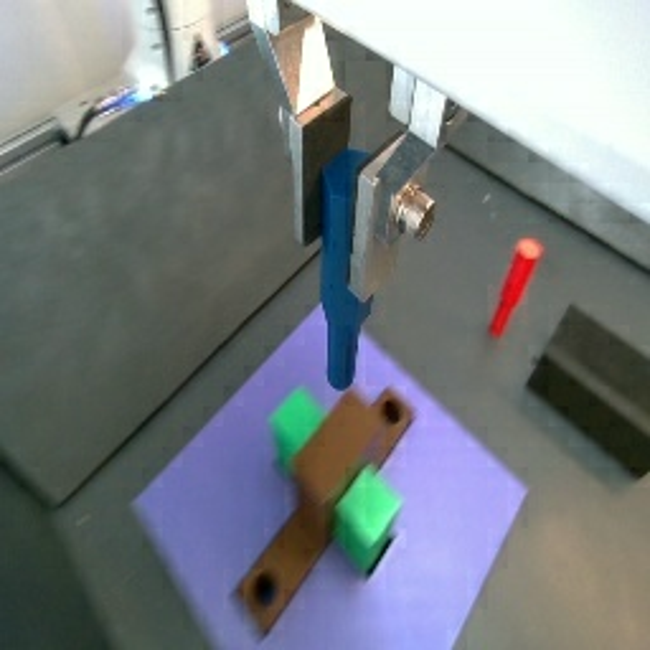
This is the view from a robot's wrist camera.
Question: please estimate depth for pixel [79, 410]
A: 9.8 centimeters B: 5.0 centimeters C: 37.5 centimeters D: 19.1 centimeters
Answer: C

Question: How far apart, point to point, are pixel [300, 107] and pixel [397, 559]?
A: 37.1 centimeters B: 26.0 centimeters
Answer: B

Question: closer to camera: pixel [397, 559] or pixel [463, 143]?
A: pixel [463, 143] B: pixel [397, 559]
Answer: B

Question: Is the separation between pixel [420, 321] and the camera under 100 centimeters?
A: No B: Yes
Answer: B

